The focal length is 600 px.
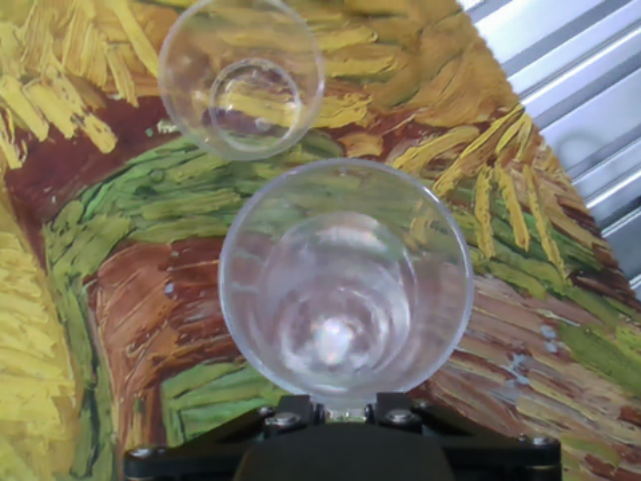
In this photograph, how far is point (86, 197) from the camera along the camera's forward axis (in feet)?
1.189

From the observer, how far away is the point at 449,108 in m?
0.377

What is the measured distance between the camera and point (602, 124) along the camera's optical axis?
385mm

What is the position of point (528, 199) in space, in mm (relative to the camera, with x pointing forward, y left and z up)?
(383, -134, 26)

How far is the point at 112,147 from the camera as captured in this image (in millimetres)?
365

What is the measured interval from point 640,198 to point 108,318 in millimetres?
346

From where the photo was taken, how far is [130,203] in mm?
363

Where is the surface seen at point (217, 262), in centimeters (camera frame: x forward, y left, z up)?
(37.0, 6.3, -1.3)

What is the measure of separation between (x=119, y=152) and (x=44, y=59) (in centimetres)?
6.7

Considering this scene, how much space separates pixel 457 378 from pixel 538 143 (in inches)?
6.28

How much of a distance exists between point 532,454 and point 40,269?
1.066 ft

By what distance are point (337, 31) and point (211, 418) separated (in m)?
0.249

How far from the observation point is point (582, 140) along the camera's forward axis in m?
0.385

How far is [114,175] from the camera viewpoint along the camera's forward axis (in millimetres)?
364

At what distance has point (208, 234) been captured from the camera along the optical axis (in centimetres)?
37.0

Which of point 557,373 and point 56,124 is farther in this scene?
point 557,373

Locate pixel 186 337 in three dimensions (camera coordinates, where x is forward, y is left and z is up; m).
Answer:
(0.375, 0.082, -0.059)

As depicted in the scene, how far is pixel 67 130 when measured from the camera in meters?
0.363

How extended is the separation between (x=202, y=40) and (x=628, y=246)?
11.84 inches
